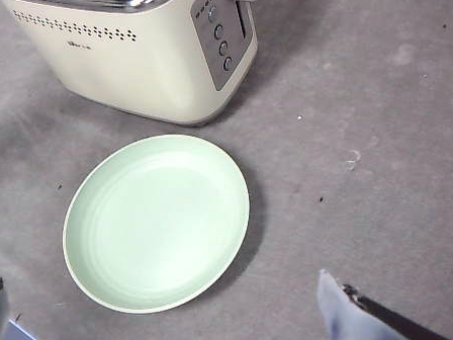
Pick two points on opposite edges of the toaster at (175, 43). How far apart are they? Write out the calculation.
Physical size ≈ 24.9 cm
Edges: (33, 43), (256, 43)
Size in pixels = 256 - 33 = 223 px
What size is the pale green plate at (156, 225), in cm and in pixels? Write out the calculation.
Physical size ≈ 19.5 cm
Edges: (86, 292), (225, 154)
Size in pixels = sqrt((225 - 86)^2 + (292 - 154)^2) = 196 px
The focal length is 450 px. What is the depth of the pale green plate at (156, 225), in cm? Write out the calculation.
Depth = focal length * physical size / size in pixels = 450 * 19.5 / 196 = 44.8 cm
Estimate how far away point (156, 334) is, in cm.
42.3
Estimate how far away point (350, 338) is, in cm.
11.7
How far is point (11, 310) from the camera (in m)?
0.488
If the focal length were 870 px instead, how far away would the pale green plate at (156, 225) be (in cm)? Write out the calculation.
Depth = focal length * physical size / size in pixels = 870 * 19.5 / 196 = 86.6 cm
